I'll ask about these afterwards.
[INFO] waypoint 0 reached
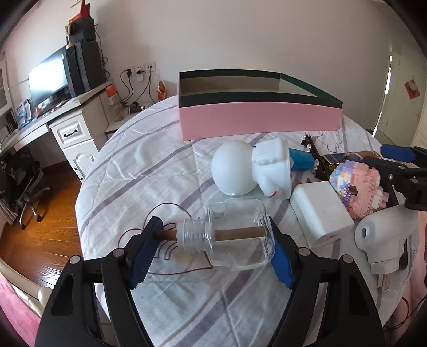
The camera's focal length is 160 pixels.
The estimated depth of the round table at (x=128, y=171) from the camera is 163 millimetres.
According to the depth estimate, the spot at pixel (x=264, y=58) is 1078 millimetres from the camera.
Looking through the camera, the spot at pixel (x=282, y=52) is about 1038 millimetres away.
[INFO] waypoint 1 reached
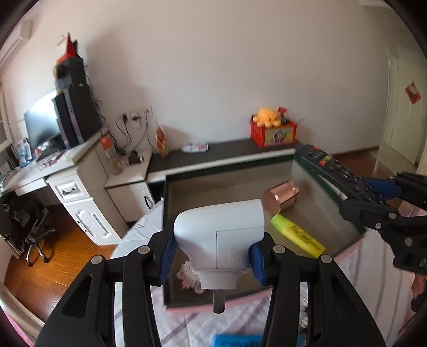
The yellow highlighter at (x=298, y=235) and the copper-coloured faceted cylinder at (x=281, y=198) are 67 millimetres apart.
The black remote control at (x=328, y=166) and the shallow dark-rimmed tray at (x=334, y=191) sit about 160 millimetres from each other.
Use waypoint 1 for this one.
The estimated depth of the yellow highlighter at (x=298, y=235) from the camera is 209 millimetres.
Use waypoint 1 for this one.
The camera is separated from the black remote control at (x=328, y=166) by 109 millimetres.
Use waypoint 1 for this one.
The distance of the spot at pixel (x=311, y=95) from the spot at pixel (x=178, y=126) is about 1223 millimetres.
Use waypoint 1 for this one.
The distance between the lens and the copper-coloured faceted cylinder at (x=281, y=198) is 245 millimetres.
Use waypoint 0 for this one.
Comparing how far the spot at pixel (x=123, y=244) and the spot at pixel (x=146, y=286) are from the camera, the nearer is the spot at pixel (x=146, y=286).
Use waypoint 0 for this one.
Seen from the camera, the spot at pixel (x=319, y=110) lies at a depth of 203 millimetres.
